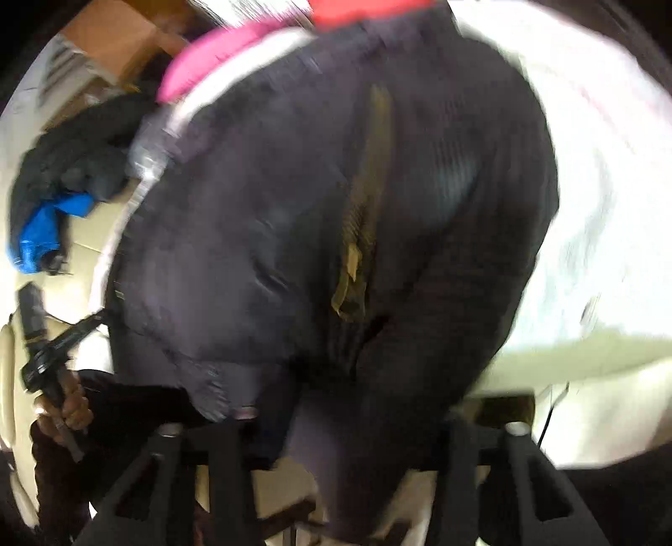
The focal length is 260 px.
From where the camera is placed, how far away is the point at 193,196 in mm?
192

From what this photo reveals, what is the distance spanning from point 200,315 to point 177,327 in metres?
0.043

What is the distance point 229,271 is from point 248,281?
19 mm

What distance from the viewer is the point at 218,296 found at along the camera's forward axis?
0.483ft

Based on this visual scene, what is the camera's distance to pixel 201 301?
0.508 ft

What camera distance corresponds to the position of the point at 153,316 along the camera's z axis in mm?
201

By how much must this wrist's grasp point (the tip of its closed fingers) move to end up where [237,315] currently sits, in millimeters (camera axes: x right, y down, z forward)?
(-61, -24, 12)

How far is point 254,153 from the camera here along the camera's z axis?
0.165 metres

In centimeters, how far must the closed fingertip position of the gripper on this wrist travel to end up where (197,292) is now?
11.0

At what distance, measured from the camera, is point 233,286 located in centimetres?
14.1

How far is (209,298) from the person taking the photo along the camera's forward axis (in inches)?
5.94

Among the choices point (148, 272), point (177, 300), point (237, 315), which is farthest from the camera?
point (148, 272)

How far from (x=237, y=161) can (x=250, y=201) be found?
6.1 centimetres

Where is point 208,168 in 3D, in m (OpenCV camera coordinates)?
(-0.126, -0.120, 0.200)

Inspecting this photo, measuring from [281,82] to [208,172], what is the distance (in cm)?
14.0

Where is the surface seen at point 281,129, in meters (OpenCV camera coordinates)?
(-0.045, -0.123, 0.161)

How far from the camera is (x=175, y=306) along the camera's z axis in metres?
0.172

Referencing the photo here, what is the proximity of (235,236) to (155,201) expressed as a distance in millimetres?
244

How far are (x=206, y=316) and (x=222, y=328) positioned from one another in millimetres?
17

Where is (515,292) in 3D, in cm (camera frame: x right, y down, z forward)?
(6.8, -0.1, 8.4)

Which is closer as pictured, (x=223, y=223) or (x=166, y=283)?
(x=223, y=223)

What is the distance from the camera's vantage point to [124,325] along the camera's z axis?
0.260m

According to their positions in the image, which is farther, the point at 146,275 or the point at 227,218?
the point at 146,275

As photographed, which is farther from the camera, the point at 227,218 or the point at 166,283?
the point at 166,283

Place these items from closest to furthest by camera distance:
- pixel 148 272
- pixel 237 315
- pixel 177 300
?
pixel 237 315 → pixel 177 300 → pixel 148 272
